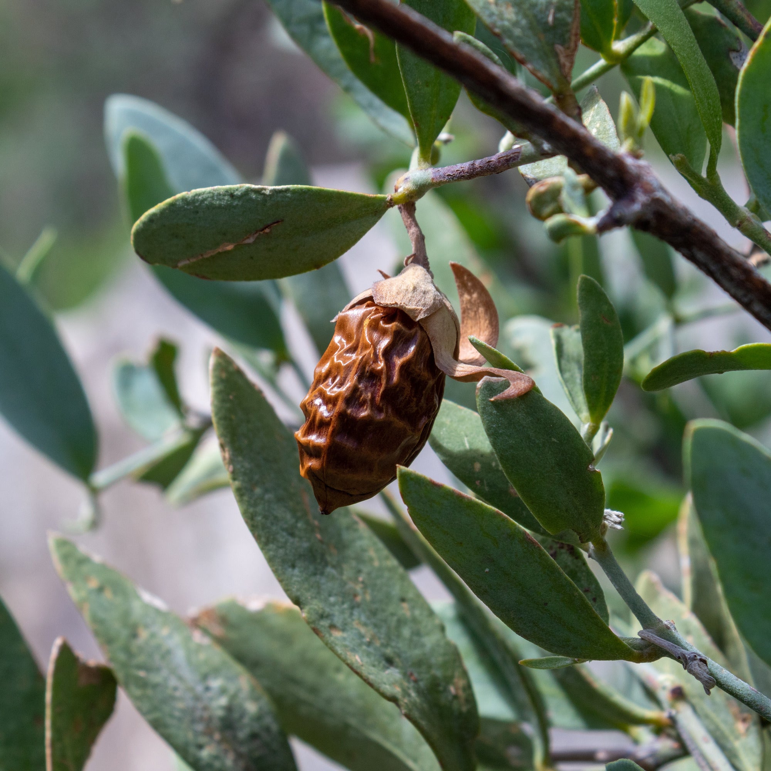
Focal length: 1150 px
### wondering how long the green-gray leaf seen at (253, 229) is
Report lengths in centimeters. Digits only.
2

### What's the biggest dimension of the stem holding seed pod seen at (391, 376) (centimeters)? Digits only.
2

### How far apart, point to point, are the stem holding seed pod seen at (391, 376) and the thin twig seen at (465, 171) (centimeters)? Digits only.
2

